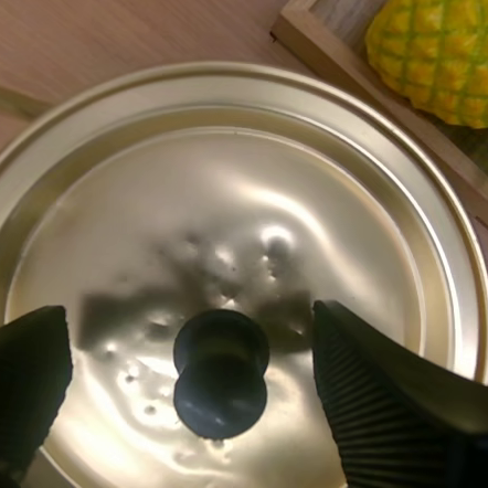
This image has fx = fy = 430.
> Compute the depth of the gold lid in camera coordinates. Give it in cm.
13 cm
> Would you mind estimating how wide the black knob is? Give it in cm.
2 cm
